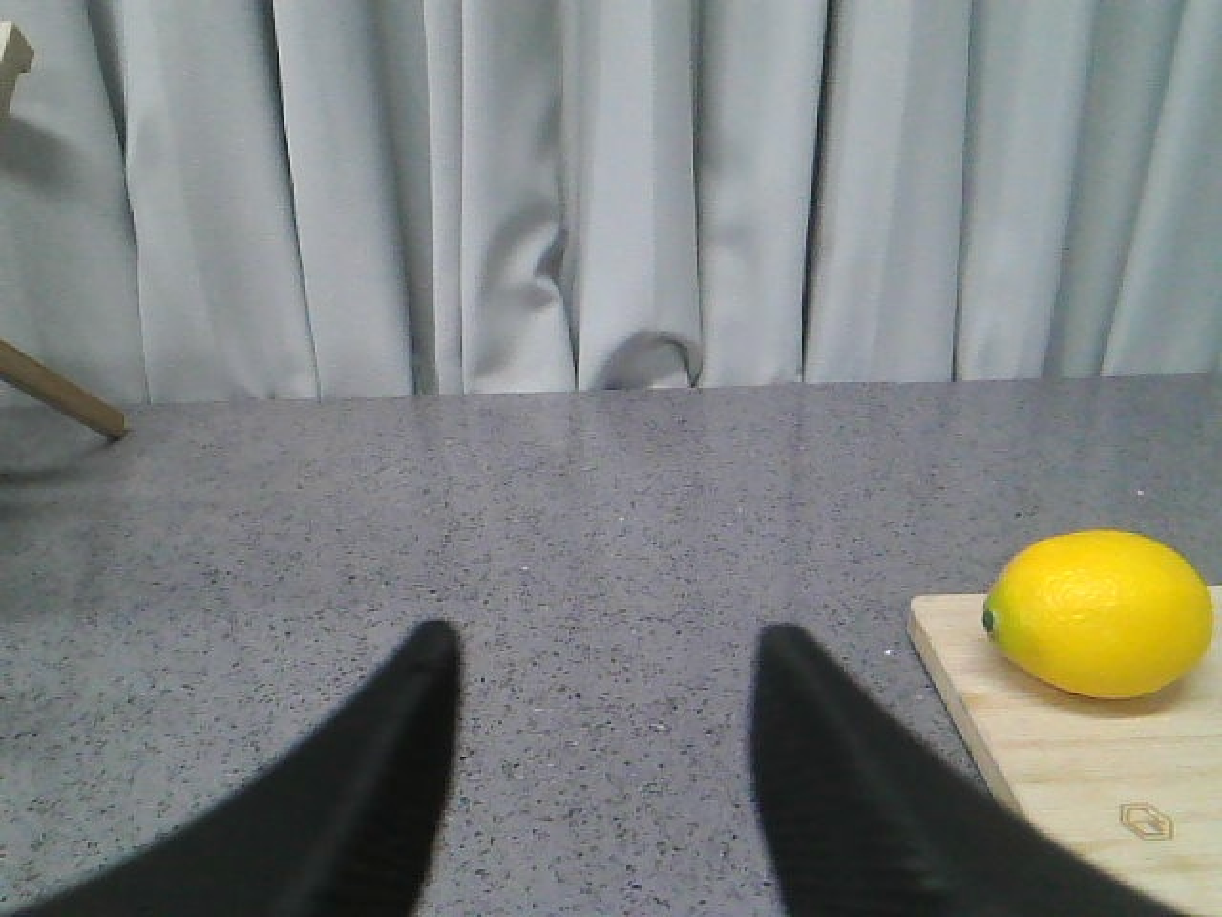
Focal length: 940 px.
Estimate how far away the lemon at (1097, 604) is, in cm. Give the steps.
Actual size ≈ 6.6 cm
Endpoints: (1097, 530), (1097, 698)
Size in pixels = 698 − 530 = 168 px
Depth = focal length × actual size ÷ size in pixels = 940 × 6.6 ÷ 168 = 36.9 cm
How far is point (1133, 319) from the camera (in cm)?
73.2
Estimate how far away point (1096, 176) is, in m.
0.705
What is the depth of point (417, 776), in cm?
8.9
